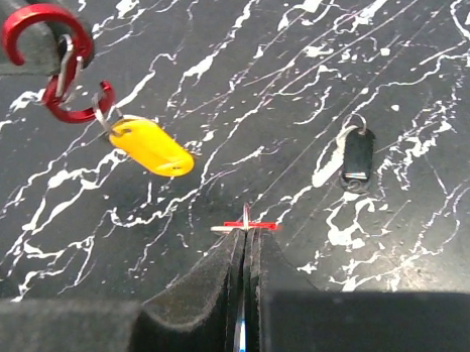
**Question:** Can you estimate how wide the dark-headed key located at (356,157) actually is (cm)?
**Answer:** Close to 2.0 centimetres.

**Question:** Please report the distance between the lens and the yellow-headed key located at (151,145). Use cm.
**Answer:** It's 17.0 centimetres away.

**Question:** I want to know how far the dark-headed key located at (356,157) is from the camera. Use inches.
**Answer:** It's about 11.1 inches away.

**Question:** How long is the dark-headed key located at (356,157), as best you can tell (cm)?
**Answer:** Maybe 4.6 centimetres.

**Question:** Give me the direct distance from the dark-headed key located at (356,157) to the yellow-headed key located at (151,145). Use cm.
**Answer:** Somewhere around 15.9 centimetres.

